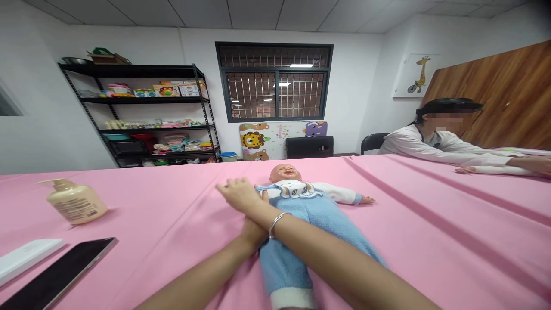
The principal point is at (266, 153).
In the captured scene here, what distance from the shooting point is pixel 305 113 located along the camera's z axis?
2558mm

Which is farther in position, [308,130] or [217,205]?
[308,130]

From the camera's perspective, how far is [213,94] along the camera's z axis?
2.034 m

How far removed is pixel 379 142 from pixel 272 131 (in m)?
1.456

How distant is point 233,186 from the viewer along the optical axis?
1.068ft

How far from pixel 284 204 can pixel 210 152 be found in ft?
7.005

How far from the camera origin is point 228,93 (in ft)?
6.885

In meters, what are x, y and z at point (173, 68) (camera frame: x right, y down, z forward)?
(-1.169, -1.431, 1.731)

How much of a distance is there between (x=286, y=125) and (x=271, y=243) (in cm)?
230.4

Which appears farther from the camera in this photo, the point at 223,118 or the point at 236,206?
the point at 223,118

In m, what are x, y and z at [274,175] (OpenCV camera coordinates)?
(0.030, 0.099, 0.495)

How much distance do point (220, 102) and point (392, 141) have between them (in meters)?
2.183

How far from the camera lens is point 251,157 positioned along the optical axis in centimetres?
239.5

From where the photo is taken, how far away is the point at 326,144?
106.51 inches

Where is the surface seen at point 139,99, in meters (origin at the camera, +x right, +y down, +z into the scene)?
(-1.869, -1.079, 2.034)

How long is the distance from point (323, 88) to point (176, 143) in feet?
8.985

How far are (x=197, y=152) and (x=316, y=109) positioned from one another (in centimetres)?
233.9

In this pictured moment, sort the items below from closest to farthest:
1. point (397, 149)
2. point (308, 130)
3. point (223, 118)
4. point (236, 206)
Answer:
point (236, 206) → point (397, 149) → point (223, 118) → point (308, 130)

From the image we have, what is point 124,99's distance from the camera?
6.530 feet

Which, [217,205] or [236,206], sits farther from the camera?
[217,205]

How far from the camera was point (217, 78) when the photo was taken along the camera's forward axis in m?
1.960

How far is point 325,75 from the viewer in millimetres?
2200

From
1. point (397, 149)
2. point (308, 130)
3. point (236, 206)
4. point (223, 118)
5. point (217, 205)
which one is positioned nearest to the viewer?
point (236, 206)
